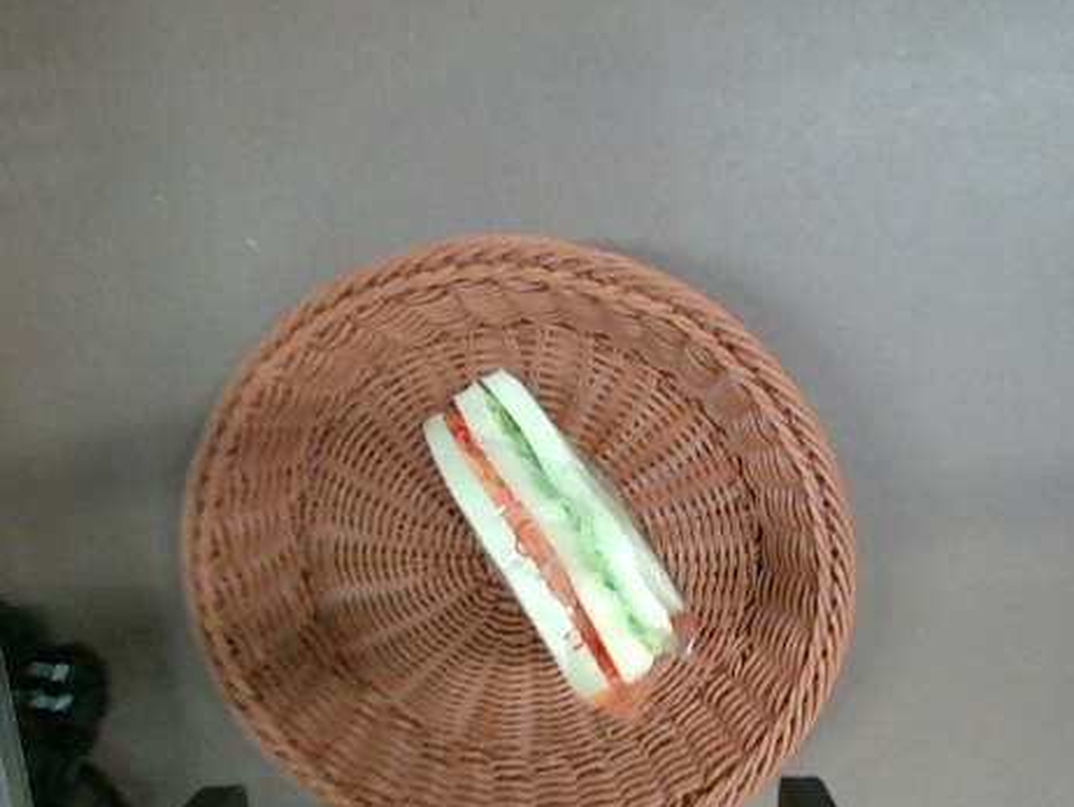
**Question:** Determine whether the sandwich is wider than 10cm.
**Answer:** no

**Question:** Which has more distance from the camera: the sandwich or the round reddish-brown basket?
**Answer:** the round reddish-brown basket

